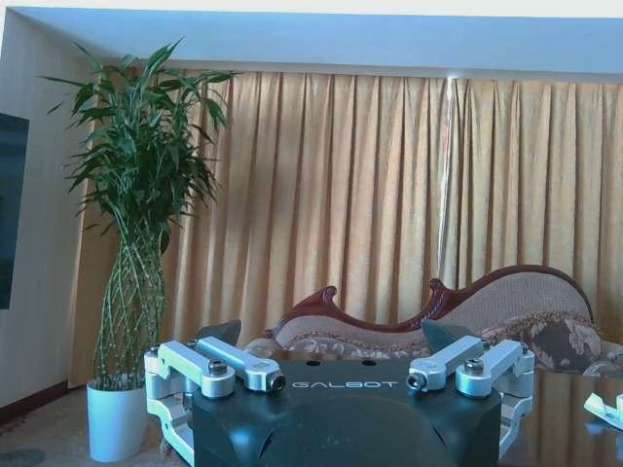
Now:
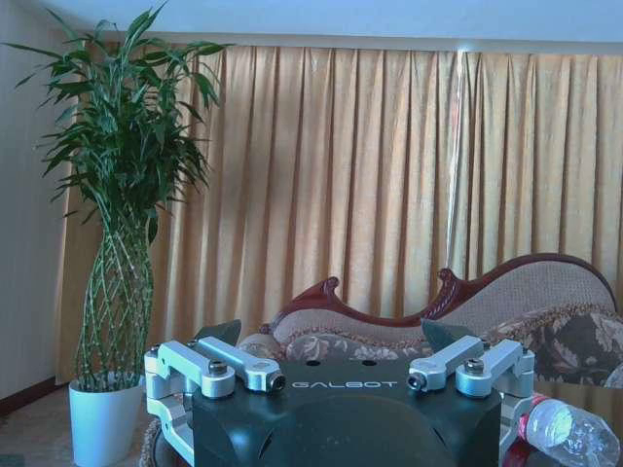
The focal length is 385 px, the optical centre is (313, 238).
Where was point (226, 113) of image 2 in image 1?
[232, 134]
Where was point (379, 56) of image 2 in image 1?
[375, 82]
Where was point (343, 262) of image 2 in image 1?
[341, 272]
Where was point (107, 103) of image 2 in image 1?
[127, 127]
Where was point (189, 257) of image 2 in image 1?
[196, 267]
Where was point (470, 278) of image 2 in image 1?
[460, 287]
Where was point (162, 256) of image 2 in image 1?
[171, 266]
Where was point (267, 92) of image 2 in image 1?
[270, 115]
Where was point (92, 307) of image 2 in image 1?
[110, 313]
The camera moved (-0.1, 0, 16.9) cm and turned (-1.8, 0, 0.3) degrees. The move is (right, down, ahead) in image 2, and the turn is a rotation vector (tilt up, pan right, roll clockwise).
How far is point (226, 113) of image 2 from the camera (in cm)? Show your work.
Same point in image 1: (232, 134)
Lens distortion: small
Without the rotation = (232, 134) rotated by (1.8, 0, -0.3) degrees = (231, 121)
Shift in y = 121 − 113 = 8 px, too small to triangulate
Estimated depth ≈ 252.5 cm
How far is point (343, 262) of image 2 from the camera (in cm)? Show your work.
Same point in image 1: (341, 272)
Lens distortion: small
Without the rotation = (341, 272) rotated by (1.8, 0, -0.3) degrees = (341, 260)
Shift in x = 341 − 343 = -2 px, too small to triangulate
Estimated depth ≈ 244.0 cm
